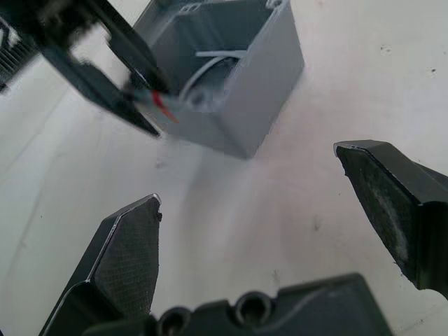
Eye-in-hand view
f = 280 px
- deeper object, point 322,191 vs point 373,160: Point 322,191.
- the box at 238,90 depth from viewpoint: 12.4 cm.
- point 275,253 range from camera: 12.0 cm.
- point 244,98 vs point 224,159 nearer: Point 244,98.
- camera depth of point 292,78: 15.5 cm.
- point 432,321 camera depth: 9.5 cm.
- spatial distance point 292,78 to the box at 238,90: 4.8 cm.
